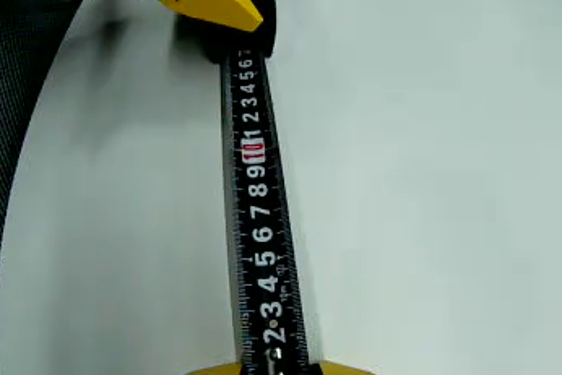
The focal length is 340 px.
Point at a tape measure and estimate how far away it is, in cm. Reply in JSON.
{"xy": [265, 280], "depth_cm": 11.9}
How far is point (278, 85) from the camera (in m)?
0.181
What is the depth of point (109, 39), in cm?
20.7
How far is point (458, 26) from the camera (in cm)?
20.2
